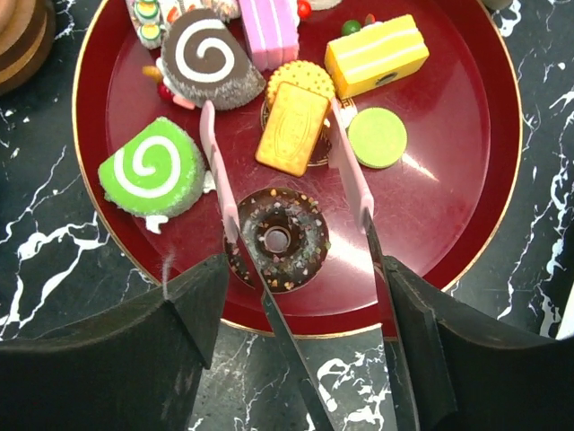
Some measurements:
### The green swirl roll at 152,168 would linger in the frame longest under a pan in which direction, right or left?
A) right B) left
B) left

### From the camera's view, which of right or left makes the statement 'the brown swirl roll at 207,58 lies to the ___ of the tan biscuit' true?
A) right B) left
B) left

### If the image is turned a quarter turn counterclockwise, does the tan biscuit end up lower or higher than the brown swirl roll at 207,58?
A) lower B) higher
B) higher

